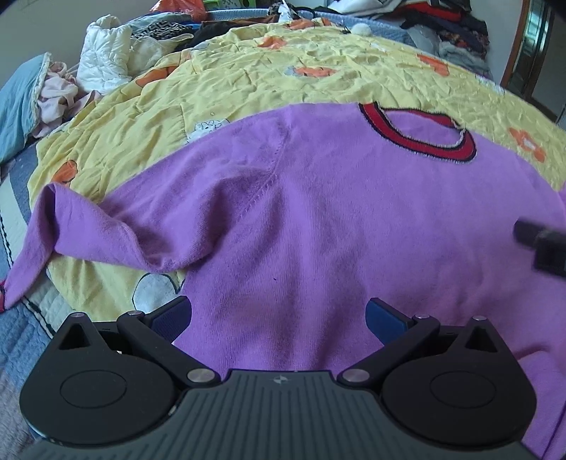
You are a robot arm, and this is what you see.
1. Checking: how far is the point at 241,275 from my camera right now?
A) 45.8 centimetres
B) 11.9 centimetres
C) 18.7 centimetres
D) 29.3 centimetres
C
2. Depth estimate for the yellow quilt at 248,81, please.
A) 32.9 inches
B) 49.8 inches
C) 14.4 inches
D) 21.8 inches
C
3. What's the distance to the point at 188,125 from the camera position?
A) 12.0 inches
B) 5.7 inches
A
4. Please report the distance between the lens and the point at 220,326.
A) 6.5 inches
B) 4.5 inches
A
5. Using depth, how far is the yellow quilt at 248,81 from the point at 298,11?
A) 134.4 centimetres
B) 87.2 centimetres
B
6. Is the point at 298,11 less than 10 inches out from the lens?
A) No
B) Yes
A
